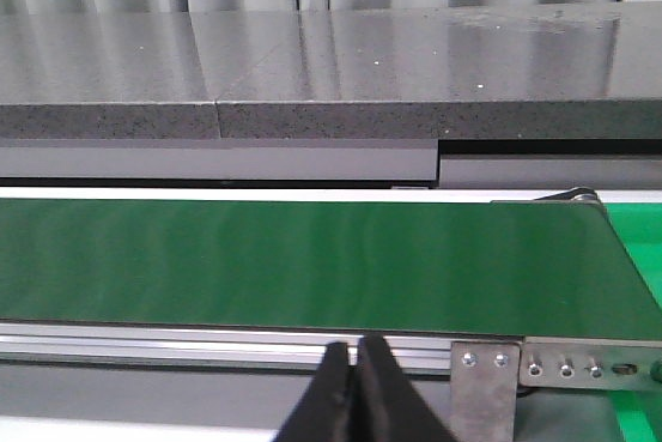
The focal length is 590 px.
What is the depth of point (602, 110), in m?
0.544
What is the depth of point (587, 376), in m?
0.285
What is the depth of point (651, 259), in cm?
46.8
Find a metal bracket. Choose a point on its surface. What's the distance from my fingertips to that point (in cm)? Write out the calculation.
Where the fingertips would meet: pixel (365, 385), depth ≈ 11.7 cm
Metal bracket: pixel (486, 392), depth ≈ 30.1 cm
Forward = object depth - fingertip depth = 30.1 - 11.7 = 18.4 cm
Right of the fingertips ≈ 6.6 cm
Down from the fingertips ≈ 5.4 cm
Straight-line distance = sqrt(forward^2 + right^2 + down^2) = sqrt(18.4^2 + 6.6^2 + 5.4^2) = 20.3 cm
